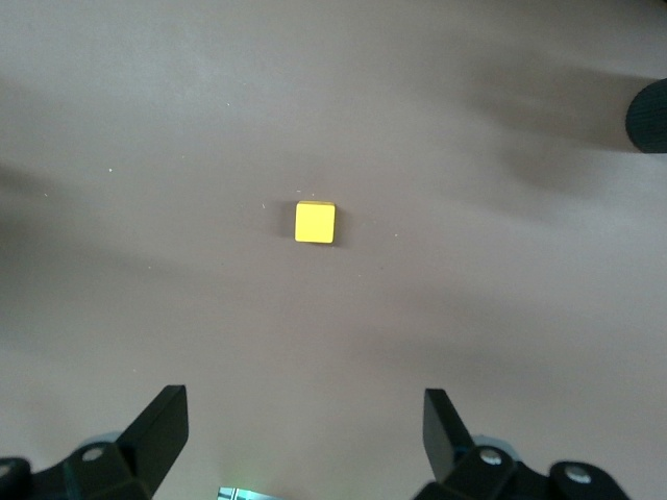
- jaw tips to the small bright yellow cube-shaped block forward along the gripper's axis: 0.369 meters
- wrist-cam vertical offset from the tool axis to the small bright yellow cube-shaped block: 0.063 meters up
